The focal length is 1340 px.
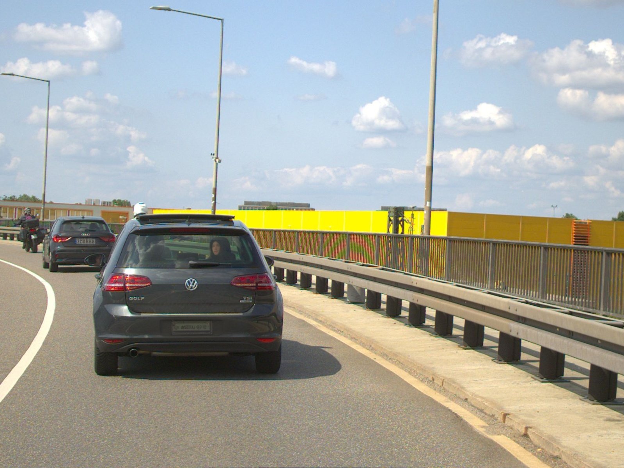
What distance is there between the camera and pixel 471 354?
13.4 m

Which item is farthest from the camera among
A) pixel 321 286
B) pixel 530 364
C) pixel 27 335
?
pixel 321 286

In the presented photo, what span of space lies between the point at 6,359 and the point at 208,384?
286cm

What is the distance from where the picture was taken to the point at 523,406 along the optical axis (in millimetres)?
9965

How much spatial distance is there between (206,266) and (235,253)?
0.27 metres

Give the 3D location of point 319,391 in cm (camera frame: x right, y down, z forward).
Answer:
(7, 131, 1125)

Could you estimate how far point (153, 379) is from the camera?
11.8 metres

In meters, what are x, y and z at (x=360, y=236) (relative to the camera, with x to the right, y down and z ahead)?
(1.18, 0.07, 32.20)

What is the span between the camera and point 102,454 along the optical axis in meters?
8.34

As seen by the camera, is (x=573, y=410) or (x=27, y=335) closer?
(x=573, y=410)

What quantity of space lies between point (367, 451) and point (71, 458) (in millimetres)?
1862

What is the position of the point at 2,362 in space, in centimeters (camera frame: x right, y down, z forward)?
(-306, 126, 1319)

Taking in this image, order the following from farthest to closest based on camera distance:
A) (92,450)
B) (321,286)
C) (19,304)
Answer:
(321,286) > (19,304) > (92,450)

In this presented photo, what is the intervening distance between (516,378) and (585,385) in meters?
0.66

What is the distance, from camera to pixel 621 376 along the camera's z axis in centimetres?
998

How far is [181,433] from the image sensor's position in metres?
9.04

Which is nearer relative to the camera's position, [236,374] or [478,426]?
[478,426]

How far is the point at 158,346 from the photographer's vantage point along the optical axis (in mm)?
11178

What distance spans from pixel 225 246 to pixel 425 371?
256 centimetres

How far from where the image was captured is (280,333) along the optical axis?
11452 millimetres

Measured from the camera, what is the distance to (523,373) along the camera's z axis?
11873 mm

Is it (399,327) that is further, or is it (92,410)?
(399,327)

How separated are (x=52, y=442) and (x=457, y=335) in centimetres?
724
